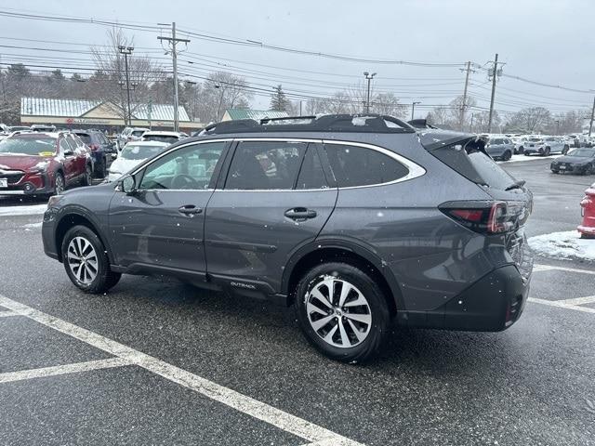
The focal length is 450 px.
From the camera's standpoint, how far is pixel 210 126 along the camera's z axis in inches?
165

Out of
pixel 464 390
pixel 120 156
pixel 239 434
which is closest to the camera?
pixel 239 434

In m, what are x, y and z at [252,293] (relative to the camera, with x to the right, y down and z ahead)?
(-0.38, 0.58, 3.76)

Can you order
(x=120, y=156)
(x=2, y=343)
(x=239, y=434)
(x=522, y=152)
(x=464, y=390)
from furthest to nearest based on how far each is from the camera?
(x=522, y=152) → (x=120, y=156) → (x=2, y=343) → (x=464, y=390) → (x=239, y=434)

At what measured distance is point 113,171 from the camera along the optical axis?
11234 millimetres

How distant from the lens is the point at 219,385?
10.1 feet

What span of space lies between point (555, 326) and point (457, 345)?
1.13 m

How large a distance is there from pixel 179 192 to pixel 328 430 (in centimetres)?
241

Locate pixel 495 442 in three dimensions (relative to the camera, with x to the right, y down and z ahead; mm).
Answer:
(1110, 1230, 2525)

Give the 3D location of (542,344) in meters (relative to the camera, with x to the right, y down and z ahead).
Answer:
(2.06, 1.02, 3.79)

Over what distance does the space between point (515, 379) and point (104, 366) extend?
9.73 feet

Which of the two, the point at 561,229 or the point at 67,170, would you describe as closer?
the point at 561,229

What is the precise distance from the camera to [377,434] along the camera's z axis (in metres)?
2.59

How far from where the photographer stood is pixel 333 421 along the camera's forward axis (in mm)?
2699

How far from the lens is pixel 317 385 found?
122 inches

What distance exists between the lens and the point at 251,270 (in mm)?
3695

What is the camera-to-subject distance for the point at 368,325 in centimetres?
327

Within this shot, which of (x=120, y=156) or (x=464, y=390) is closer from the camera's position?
(x=464, y=390)

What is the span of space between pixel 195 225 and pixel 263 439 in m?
1.93

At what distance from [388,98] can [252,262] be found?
56521mm

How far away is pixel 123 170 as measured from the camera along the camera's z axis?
11211mm

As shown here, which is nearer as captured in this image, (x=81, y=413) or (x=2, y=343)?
(x=81, y=413)

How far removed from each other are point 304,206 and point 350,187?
37cm
